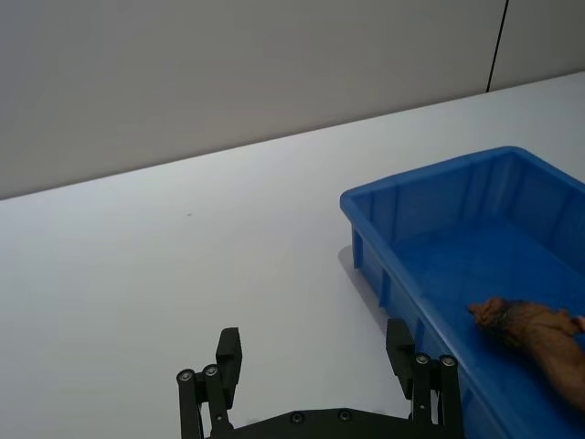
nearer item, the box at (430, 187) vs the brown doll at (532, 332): brown doll
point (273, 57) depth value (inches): 18
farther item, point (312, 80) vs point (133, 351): point (312, 80)
